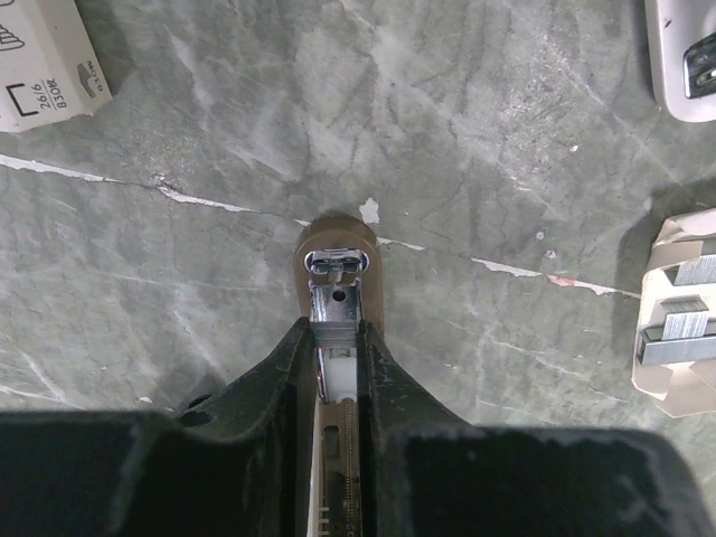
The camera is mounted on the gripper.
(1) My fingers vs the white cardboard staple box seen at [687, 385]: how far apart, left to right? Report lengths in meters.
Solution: Right by 0.127 m.
